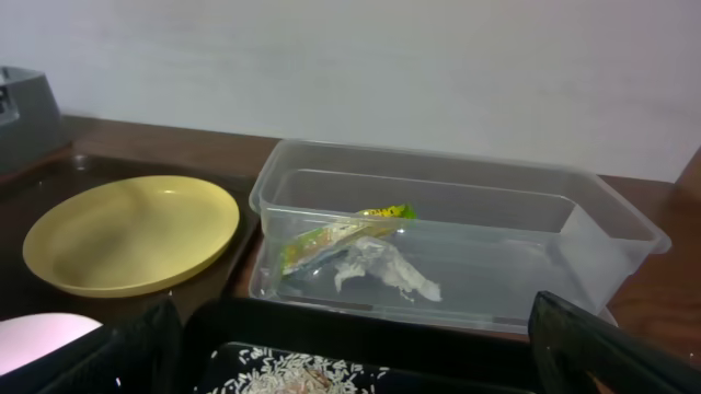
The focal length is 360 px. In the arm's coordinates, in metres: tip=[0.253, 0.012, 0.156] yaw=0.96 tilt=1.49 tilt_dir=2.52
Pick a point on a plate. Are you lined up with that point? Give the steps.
Plate: pixel (135, 234)
Going straight down, the gripper lands: below the image
Offset right in the image: about -0.206 m
Offset up in the image: about 0.226 m
Image right, in the arm's axes = (cos(yaw), sin(yaw)) = (cos(0.96), sin(0.96)) = (0.574, 0.819)
Image up, in the arm's axes = (-sin(yaw), cos(yaw)) = (-0.819, 0.574)
Move = offset right * image right + offset up * image up = -0.206 * (0.574, 0.819) + 0.226 * (-0.819, 0.574) = (-0.303, -0.039) m
Goal = tip + move = (0.253, 0.012) + (-0.303, -0.039) = (-0.050, -0.027) m
Length of the move = sqrt((-0.303)^2 + (-0.039)^2) = 0.305 m
Lined up (within 0.02 m)? 0.305 >= 0.02, so no
